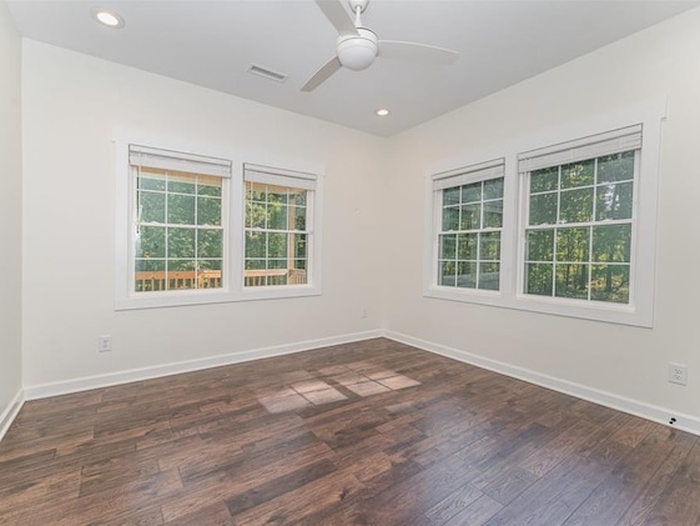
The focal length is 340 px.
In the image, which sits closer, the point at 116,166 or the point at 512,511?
the point at 512,511

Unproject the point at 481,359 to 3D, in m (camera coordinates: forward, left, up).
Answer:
(3.71, -1.40, -1.03)

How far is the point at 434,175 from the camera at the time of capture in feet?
13.9

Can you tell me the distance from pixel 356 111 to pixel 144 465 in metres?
3.82

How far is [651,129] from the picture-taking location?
2590mm

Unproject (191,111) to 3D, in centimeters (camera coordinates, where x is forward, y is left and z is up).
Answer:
(341, 159, 151)

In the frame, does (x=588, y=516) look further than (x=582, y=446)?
No

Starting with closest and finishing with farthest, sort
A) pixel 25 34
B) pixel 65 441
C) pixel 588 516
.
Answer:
1. pixel 588 516
2. pixel 65 441
3. pixel 25 34

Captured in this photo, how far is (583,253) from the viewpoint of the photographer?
3055 millimetres

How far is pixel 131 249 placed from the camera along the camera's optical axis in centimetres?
316

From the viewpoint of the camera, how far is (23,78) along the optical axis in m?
2.66

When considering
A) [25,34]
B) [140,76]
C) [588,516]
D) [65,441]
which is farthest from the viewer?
[140,76]

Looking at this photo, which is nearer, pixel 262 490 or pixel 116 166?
pixel 262 490

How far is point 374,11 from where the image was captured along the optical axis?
2.37 m

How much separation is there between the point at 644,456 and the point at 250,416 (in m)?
2.54

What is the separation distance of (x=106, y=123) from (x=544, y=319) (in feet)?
14.3

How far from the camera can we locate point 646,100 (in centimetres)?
261

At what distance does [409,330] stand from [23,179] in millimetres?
4183

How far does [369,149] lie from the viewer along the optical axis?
479 centimetres

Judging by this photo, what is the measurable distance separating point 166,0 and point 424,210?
322 cm

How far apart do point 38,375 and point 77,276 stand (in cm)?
84

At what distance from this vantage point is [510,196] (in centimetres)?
349

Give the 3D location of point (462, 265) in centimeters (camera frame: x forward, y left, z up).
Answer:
(409, -133, -3)
